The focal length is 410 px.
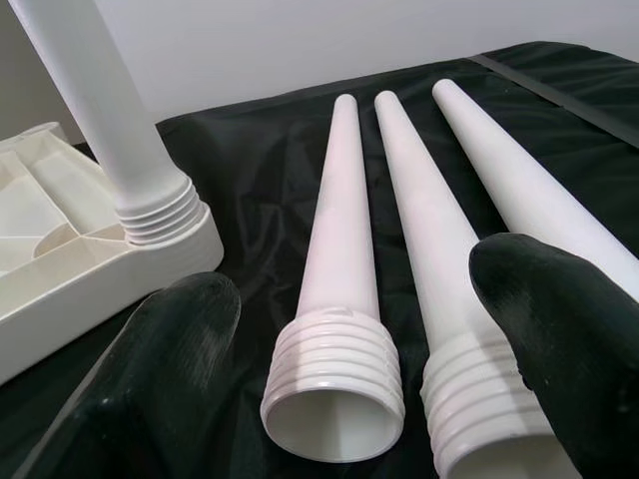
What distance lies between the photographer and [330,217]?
19.0 cm

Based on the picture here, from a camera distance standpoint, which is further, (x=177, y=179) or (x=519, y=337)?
(x=177, y=179)

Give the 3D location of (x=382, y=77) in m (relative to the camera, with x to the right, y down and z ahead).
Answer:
(0.080, -0.196, 0.499)

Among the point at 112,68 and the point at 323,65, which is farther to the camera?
the point at 323,65

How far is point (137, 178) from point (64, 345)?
8.7 cm

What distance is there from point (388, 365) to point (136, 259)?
0.14 metres

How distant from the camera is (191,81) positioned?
0.53 meters

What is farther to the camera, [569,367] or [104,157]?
[104,157]

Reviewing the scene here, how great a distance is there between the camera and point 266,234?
241 mm

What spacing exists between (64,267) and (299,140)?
0.21 meters

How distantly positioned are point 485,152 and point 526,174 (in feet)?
0.12

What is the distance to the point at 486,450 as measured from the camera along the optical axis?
0.09 m

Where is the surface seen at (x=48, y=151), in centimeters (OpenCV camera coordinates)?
(-27.2, -8.4, 40.4)

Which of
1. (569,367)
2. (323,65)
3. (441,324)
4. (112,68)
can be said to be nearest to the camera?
(569,367)

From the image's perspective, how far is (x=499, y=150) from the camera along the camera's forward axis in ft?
0.75

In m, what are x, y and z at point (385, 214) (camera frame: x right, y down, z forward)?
(0.039, -0.012, 0.232)

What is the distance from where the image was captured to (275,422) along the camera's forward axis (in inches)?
4.77

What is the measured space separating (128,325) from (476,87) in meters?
0.43

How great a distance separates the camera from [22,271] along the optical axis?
0.697 feet

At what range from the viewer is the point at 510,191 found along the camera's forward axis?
19.9cm

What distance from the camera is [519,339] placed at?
8.0 centimetres

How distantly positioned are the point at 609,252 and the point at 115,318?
8.62 inches

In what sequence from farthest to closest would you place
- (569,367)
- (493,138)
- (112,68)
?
(493,138), (112,68), (569,367)
